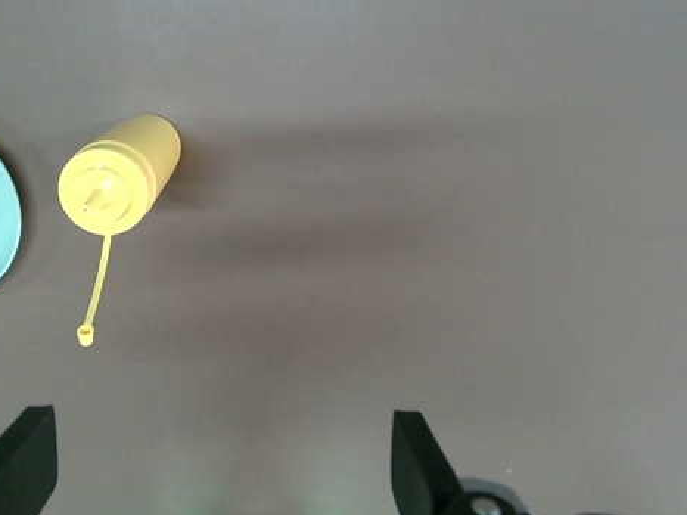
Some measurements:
pre-approach end effector alignment for the yellow squeeze bottle	Left: 3.5in, up: 2.3in.
forward gripper travel left to the yellow squeeze bottle	8.8in.
